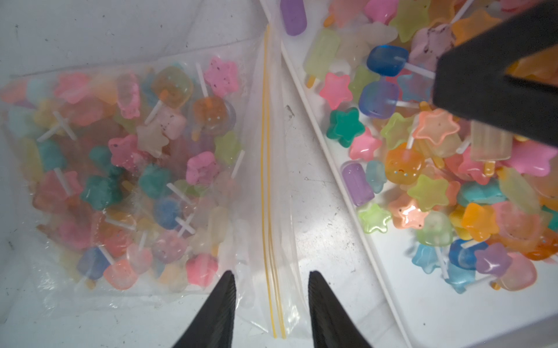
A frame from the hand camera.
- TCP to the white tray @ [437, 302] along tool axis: 0.03 meters
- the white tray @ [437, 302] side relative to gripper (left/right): right
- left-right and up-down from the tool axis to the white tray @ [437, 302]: 0.12 meters to the right / 0.06 meters down
